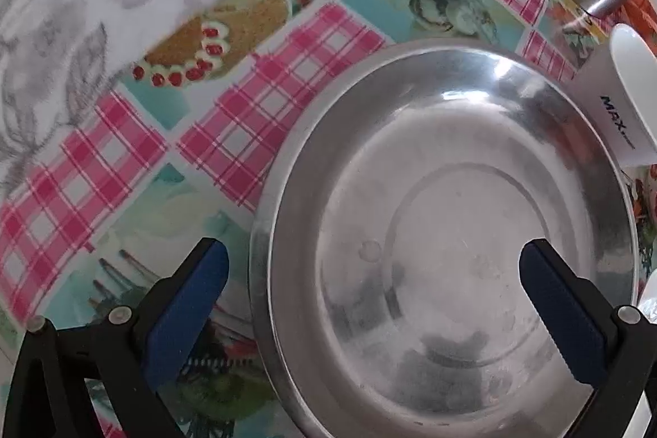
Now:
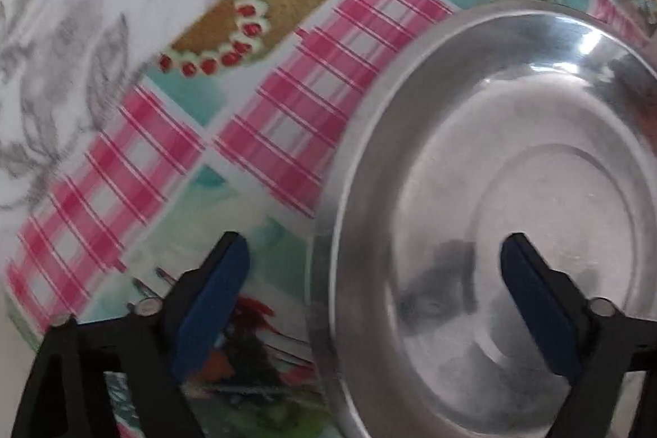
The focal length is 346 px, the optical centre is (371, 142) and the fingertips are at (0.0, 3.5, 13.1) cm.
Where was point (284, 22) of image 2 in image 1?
[242, 45]
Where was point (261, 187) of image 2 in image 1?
[214, 184]
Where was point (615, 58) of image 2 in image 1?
[534, 89]
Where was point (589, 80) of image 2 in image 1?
[509, 108]
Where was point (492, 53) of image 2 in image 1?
[418, 82]
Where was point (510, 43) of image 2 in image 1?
[434, 73]
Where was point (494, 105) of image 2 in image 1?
[417, 127]
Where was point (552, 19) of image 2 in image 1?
[474, 54]
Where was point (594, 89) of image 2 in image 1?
[514, 116]
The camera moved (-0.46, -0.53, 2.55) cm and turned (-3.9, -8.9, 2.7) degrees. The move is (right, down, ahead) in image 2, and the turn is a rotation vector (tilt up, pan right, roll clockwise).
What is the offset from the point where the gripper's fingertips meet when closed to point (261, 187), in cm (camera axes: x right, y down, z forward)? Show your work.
Match in image 1: (214, 184)
Lens distortion: too large to triangulate
Depth ≈ 12.4 cm
Right of the camera ≈ -4.1 cm
Down from the camera ≈ 1.7 cm
From the fingertips = (right, down, depth) - fingertips = (-4.1, 1.7, 12.4) - (0.0, 3.5, 13.1) = (-4.1, -1.8, -0.7) cm
Between the fingers? no
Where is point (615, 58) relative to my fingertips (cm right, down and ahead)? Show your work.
Match in image 1: (534, 89)
Lens distortion: too large to triangulate
Depth ≈ 14.8 cm
Right of the camera ≈ 13.1 cm
Down from the camera ≈ -4.5 cm
From the fingertips = (right, down, depth) - fingertips = (13.1, -4.5, 14.8) - (0.0, 3.5, 13.1) = (13.1, -8.0, 1.7) cm
Between the fingers? no
